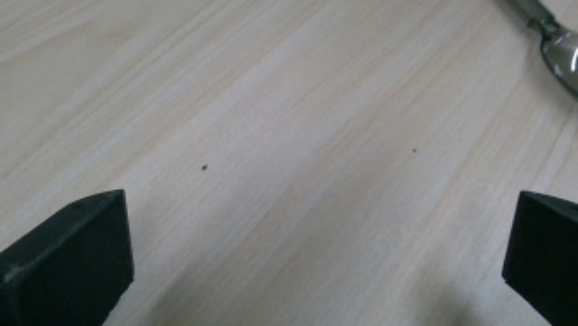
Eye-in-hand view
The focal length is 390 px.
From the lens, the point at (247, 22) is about 6.4 in away.
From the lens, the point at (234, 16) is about 6.5 in away.
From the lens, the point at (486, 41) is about 6.3 in away.
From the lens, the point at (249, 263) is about 4.4 in away.
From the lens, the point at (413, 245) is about 4.5 in away.
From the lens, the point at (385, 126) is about 5.4 in away.
